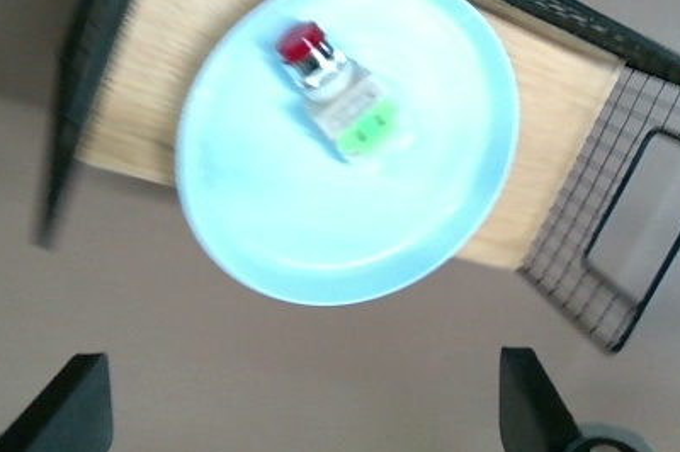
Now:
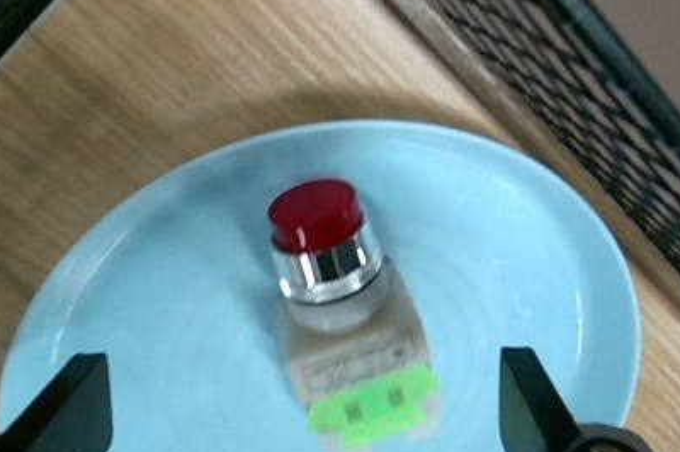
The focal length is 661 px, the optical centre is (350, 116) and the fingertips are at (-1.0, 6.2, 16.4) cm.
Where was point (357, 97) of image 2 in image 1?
out of view
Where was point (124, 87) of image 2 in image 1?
[177, 16]
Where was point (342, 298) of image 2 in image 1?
[330, 78]
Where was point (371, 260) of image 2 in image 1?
[337, 53]
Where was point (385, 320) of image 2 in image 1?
[356, 81]
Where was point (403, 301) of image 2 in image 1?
[363, 70]
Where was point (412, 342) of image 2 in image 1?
[376, 88]
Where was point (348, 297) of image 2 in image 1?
[334, 77]
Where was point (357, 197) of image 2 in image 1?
[317, 24]
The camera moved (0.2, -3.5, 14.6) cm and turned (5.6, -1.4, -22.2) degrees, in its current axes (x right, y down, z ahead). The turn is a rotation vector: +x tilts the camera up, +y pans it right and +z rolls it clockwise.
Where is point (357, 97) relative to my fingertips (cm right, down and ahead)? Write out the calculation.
Match in image 1: out of view, so can't triangulate
Depth ≈ 17.7 cm
Right of the camera = (x - centre x) · depth / focal length = (357 - 350) · 17.7 / 661 = 0.2 cm
Down from the camera = (y - centre y) · depth / focal length = (97 - 116) · 17.7 / 661 = -0.5 cm
Offset = (right, down, depth) - fingertips = (0.2, -0.5, 17.7) - (-1.0, 6.2, 16.4) = (1.2, -6.7, 1.3) cm
Would closing now pinch that exact spot? no
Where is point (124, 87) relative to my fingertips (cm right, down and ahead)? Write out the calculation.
Match in image 1: (177, 16)
Lens distortion: small
Corrected for the turn = (177, 16) rotated by (-5.6, 1.4, 22.2) degrees = (233, 27)
Parallax in x = 233 - 124 = 109 px
Pixels from centre = 233 - 350 = -117 px
Depth = (focal length · move right - pixels from centre · move ahead) / parallax = (661 · 0.2 - (-117) · 14.6) / 109 = (132.2 - (-1708.2)) / 109 = 1840.4 / 109 = 16.9 cm
Right of the camera = (x - centre x) · depth / focal length = (124 - 350) · 16.9 / 661 = -5.8 cm
Down from the camera = (y - centre y) · depth / focal length = (87 - 116) · 16.9 / 661 = -0.7 cm
Offset = (right, down, depth) - fingertips = (-5.8, -0.7, 16.9) - (-1.0, 6.2, 16.4) = (-4.8, -6.9, 0.5) cm
Would closing now pinch that exact spot? no
